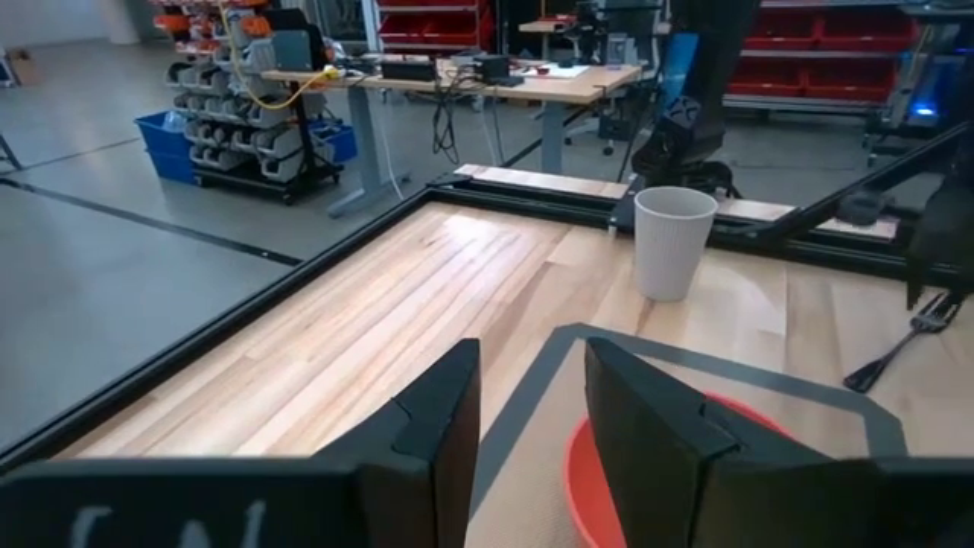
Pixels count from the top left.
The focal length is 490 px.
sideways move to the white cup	17.4cm right
